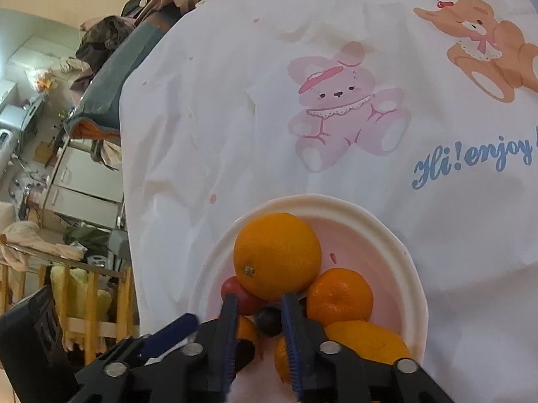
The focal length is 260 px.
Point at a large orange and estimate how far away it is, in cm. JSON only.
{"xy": [277, 257], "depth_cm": 15.7}
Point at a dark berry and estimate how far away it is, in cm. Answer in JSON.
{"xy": [269, 321], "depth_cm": 18.4}
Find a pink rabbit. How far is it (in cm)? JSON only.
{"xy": [345, 102], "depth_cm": 19.1}
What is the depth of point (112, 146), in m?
0.678
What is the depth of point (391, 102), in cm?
15.9
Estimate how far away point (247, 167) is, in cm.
24.7
